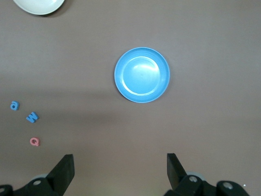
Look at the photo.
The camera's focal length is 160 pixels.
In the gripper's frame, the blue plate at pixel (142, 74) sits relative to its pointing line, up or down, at 9.9cm up.
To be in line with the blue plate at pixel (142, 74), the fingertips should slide 5.4cm to the right.
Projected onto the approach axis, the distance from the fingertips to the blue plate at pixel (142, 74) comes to 43.3cm.
